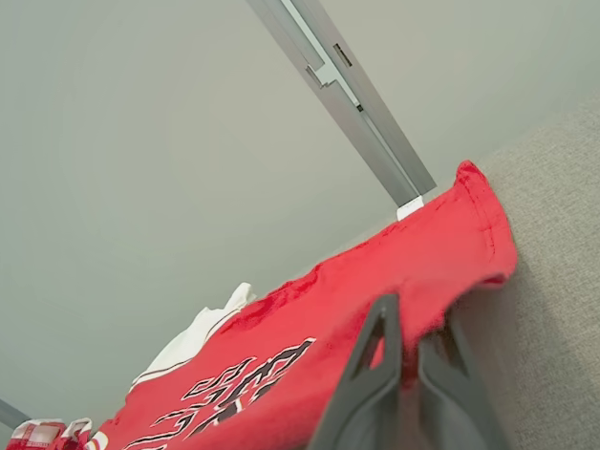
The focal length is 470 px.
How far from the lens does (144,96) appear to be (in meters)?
0.751

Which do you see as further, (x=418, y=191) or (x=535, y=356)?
(x=418, y=191)

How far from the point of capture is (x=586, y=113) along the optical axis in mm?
361

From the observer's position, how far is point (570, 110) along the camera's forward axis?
0.387 metres

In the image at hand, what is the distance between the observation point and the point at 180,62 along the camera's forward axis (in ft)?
2.364

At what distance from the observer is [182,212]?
0.830 metres

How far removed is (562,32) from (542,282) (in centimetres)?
52.8

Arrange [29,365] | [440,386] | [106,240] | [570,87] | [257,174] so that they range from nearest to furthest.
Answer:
1. [440,386]
2. [570,87]
3. [257,174]
4. [106,240]
5. [29,365]

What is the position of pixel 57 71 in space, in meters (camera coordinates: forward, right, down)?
(0.753, -0.332, -0.213)

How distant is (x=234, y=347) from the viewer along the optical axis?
0.411 m

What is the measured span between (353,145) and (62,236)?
1.712ft

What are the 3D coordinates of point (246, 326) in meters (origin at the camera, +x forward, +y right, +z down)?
(0.435, -0.046, 0.092)

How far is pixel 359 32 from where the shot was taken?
0.665 meters

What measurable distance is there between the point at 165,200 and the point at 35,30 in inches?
10.99

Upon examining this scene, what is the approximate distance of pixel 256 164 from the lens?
0.771 m

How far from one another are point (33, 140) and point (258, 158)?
339 millimetres

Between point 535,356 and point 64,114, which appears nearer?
point 535,356

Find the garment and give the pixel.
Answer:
[315, 337]
